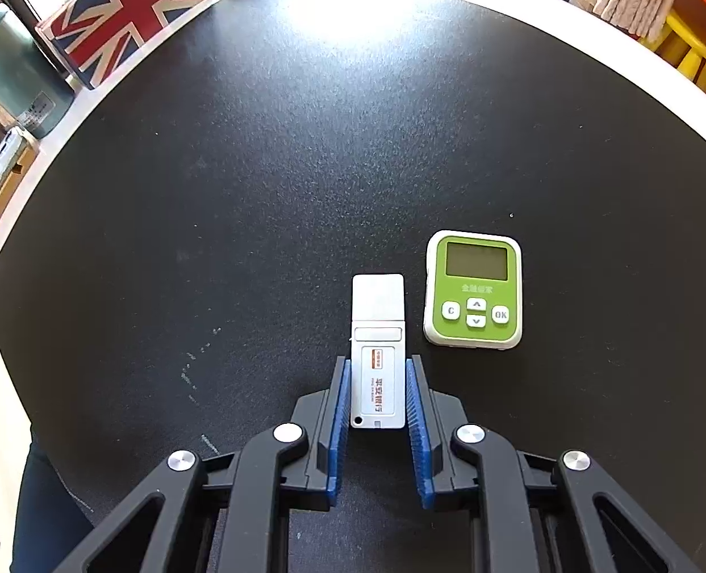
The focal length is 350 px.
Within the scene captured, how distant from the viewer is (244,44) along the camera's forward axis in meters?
0.207

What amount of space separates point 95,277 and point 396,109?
7.70 inches

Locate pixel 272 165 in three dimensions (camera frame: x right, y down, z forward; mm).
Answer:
(-42, -61, 167)

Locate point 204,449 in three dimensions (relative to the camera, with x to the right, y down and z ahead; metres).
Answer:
(-0.066, 0.071, 0.132)

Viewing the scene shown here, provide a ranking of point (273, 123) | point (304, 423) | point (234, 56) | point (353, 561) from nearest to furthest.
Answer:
point (304, 423)
point (353, 561)
point (273, 123)
point (234, 56)

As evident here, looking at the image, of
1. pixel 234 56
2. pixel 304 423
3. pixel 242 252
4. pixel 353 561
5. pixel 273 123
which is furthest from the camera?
pixel 234 56

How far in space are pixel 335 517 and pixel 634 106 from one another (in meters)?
0.299

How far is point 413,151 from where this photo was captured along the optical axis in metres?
0.161

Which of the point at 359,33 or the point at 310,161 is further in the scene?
the point at 359,33

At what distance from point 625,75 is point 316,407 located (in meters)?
0.299

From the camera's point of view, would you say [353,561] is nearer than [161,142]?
Yes

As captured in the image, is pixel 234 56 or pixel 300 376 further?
pixel 234 56

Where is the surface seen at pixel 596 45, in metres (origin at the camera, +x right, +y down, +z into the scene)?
(0.192, -0.195, 0.178)

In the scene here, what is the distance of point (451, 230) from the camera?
14.7 centimetres

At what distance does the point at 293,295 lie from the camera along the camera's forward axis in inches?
5.77

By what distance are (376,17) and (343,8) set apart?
32 millimetres

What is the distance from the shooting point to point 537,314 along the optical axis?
0.433ft

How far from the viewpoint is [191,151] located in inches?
7.04

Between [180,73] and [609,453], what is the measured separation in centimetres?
35.5

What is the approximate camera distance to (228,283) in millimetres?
152

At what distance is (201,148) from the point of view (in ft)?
0.584

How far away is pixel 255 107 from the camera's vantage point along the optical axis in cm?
18.3

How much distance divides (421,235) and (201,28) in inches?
11.03
